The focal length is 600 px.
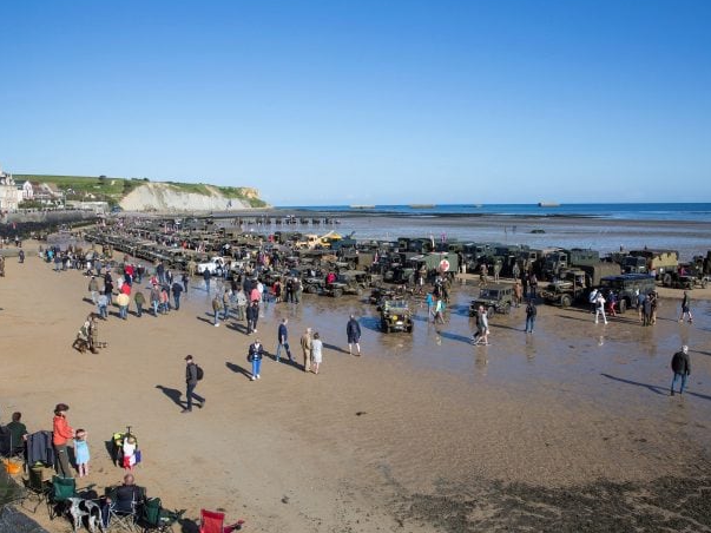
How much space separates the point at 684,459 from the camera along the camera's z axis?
35.9 ft

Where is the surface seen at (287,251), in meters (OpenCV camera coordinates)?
(-5.57, -1.20, 48.53)

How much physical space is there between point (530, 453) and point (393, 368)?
6400 mm

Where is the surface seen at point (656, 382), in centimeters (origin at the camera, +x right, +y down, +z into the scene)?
(794, 307, 1578)

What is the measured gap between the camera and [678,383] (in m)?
15.6

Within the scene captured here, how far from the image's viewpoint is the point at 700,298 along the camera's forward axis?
30.4 m

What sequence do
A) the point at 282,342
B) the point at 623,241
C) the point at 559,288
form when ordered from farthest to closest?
the point at 623,241, the point at 559,288, the point at 282,342

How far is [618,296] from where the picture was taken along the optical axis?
26274 mm

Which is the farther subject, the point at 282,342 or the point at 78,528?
the point at 282,342

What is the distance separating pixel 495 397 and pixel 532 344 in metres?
6.37

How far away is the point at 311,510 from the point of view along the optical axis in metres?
9.07

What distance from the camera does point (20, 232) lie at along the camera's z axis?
240 feet

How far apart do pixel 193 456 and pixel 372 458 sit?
3219mm

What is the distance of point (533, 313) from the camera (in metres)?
21.6

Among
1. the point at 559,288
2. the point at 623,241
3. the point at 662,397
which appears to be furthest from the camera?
the point at 623,241

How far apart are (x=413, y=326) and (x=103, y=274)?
79.2ft

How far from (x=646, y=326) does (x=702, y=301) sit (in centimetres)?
849

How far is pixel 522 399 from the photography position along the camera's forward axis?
47.2ft

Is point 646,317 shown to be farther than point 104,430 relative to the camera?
Yes

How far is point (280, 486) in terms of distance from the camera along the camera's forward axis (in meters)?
9.78

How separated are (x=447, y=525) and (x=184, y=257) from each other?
3928cm

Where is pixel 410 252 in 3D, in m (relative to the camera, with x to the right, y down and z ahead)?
(3.98, -0.97, 42.80)

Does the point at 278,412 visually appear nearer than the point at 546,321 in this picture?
Yes
